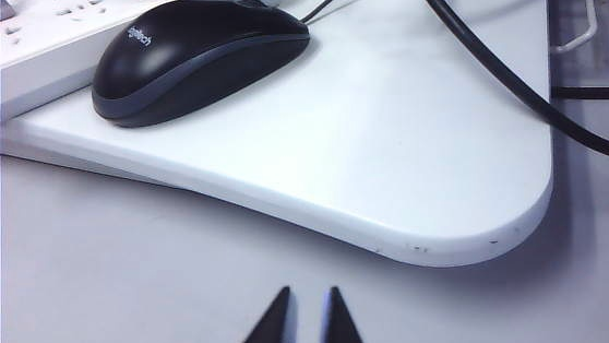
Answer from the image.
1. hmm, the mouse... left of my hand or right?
left
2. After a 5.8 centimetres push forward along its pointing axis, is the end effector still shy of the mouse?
yes
